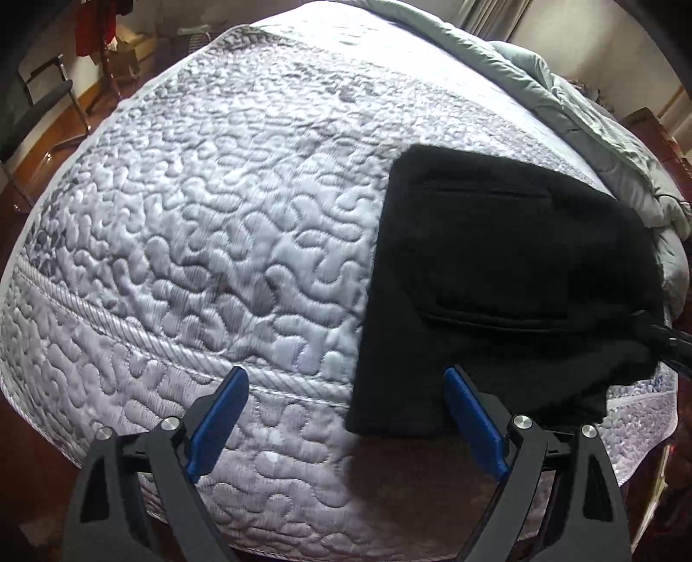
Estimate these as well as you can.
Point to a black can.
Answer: I don't see any black can in this image.
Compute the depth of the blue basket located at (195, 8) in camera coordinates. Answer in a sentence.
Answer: I can't see the blue basket here.
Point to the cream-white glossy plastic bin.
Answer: No cream-white glossy plastic bin in view, so I can't say.
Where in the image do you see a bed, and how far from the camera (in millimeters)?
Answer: (195, 225), 177 mm
